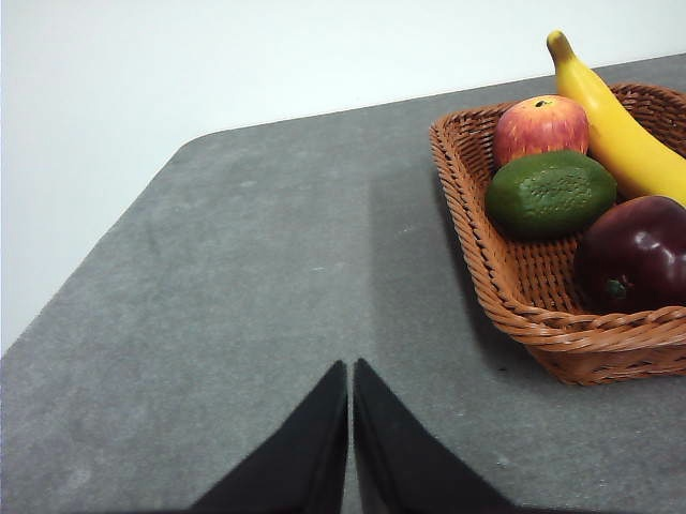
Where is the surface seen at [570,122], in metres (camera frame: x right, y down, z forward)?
(0.157, -0.097, 0.350)

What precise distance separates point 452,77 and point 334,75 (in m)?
0.167

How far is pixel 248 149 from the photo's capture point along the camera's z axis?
0.644 metres

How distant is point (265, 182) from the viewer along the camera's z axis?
53.6cm

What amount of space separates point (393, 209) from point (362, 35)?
343mm

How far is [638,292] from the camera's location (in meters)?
0.238

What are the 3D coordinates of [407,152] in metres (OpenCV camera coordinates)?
(0.063, -0.117, 0.540)

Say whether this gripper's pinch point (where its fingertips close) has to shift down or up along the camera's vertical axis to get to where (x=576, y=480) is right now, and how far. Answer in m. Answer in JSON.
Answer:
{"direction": "down", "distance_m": 0.065}

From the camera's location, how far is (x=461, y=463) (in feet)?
0.255

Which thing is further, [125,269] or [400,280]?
[125,269]

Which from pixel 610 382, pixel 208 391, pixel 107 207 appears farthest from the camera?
pixel 107 207

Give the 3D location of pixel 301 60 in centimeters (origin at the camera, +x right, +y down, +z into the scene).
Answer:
(-6.8, -27.4, 67.7)

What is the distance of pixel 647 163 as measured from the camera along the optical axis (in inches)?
12.78

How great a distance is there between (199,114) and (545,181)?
21.97 inches

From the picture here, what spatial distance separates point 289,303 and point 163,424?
0.112 m

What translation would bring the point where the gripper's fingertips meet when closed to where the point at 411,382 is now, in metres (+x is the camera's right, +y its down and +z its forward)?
(0.032, 0.039, 0.143)

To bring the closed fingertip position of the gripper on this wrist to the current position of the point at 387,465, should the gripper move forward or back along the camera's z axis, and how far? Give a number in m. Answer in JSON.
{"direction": "back", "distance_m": 0.047}

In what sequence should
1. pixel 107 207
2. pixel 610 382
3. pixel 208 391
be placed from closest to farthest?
1. pixel 610 382
2. pixel 208 391
3. pixel 107 207

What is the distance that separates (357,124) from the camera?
0.652 meters

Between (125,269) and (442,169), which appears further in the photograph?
(125,269)

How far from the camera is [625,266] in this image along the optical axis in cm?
24.2

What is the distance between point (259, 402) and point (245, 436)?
0.022m

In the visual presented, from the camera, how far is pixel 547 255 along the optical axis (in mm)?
320

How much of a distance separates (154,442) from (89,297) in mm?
185

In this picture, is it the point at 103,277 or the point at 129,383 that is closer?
the point at 129,383

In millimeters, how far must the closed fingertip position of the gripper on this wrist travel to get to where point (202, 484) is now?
157

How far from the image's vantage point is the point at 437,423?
0.794 ft
